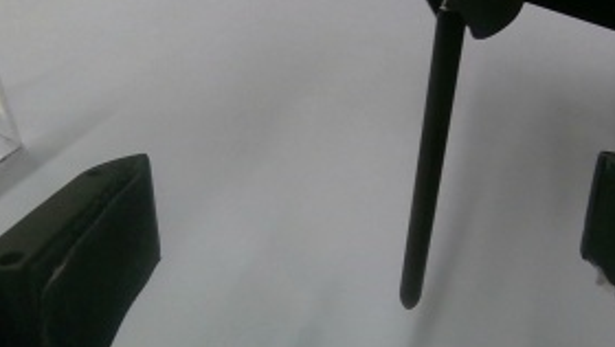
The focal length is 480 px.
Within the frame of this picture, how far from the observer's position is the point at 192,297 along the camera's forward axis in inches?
8.14

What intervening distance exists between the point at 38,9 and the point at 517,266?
0.369 meters

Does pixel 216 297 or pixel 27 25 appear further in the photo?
pixel 27 25

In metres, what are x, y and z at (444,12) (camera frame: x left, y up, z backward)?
(-0.033, 0.039, -0.112)

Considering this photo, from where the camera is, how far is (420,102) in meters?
0.330

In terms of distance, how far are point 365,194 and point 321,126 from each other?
0.194 feet

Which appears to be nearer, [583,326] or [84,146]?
[583,326]

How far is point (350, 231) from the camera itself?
242 mm

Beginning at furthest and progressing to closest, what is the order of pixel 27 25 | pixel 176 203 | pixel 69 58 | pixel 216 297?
pixel 27 25
pixel 69 58
pixel 176 203
pixel 216 297

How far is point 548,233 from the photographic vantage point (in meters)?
0.256

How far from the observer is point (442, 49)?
117mm

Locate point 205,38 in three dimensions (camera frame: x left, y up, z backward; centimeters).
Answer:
(7.7, 10.2, -35.4)

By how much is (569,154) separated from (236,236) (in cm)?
22.4

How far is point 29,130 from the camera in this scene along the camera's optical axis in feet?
0.866

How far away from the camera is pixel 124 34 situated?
0.345 meters

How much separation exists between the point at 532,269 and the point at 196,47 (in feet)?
0.859

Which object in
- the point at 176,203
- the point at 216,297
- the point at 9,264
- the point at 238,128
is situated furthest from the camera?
the point at 238,128

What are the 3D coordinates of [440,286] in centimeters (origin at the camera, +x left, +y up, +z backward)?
(-6.2, -5.3, -22.5)

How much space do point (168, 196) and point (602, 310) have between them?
21.8cm

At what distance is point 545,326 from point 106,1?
37.4cm

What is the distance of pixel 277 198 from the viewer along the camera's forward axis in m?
0.251

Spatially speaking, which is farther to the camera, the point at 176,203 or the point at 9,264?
the point at 176,203

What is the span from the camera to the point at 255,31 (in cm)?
37.0
